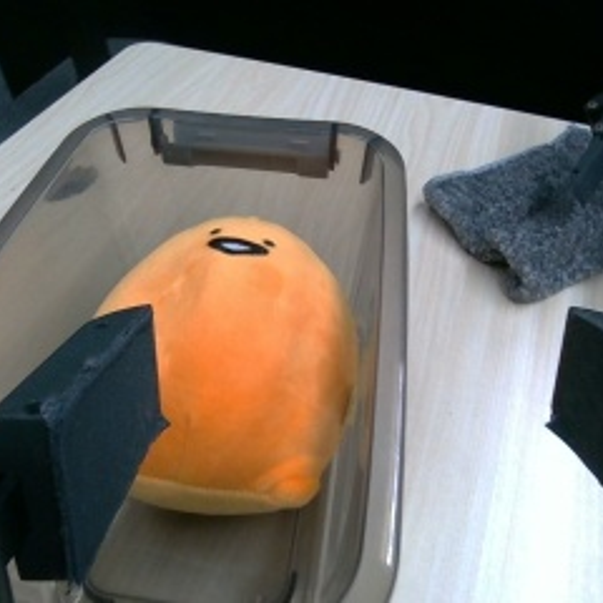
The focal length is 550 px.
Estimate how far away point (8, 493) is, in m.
0.062
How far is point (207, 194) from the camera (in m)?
0.310
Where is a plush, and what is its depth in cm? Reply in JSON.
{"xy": [255, 330], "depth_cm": 22.0}
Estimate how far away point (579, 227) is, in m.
0.367
